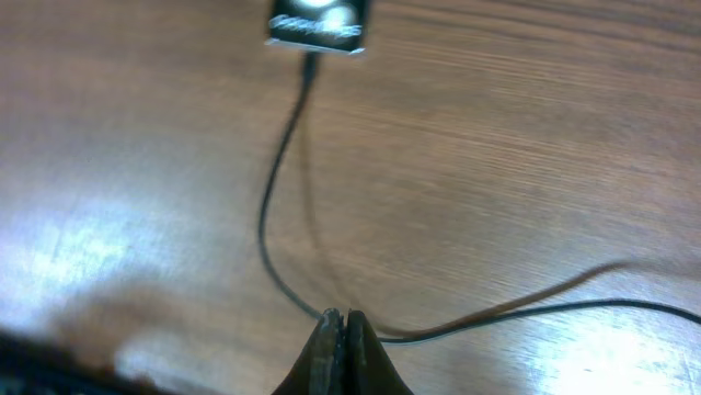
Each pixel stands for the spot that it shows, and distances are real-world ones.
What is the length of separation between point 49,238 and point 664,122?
46.6cm

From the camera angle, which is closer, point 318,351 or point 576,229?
point 318,351

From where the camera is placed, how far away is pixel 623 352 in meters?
0.225

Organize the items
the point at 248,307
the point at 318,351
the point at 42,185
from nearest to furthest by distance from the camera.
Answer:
the point at 318,351
the point at 248,307
the point at 42,185

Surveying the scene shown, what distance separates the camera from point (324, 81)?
9.88 inches

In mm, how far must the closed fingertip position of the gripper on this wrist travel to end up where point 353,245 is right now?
159

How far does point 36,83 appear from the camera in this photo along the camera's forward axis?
0.978 ft

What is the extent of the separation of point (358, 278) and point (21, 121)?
12.51 inches

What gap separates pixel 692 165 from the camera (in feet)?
0.693

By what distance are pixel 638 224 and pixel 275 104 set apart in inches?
9.88

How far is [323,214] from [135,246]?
16.2 centimetres

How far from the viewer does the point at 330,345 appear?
0.072m

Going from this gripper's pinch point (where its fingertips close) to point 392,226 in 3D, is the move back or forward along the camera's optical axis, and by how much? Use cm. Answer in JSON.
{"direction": "forward", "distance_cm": 15.3}

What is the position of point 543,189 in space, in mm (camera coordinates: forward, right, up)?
(228, 126, 5)

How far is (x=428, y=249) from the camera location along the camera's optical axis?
24.4 centimetres

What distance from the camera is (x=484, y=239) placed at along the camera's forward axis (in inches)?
9.32

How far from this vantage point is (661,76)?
21.1 cm

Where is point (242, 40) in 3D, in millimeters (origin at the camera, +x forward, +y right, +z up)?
(261, -77, 115)

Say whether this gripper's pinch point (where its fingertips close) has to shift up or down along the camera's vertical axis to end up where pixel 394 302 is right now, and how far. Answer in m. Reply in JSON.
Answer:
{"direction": "down", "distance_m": 0.040}

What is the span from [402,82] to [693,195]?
0.190 meters

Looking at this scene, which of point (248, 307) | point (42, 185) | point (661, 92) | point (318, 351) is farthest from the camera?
point (42, 185)

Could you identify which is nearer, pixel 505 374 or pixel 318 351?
pixel 318 351

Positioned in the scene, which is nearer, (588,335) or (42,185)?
(588,335)

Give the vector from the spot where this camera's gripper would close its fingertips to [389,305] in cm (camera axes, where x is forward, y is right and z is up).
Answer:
(15.7, 3.0, -4.2)

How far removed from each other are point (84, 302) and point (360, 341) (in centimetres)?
32.9

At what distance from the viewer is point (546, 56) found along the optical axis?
22.3 cm

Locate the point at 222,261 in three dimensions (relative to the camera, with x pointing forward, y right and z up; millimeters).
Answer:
(275, -96, -50)
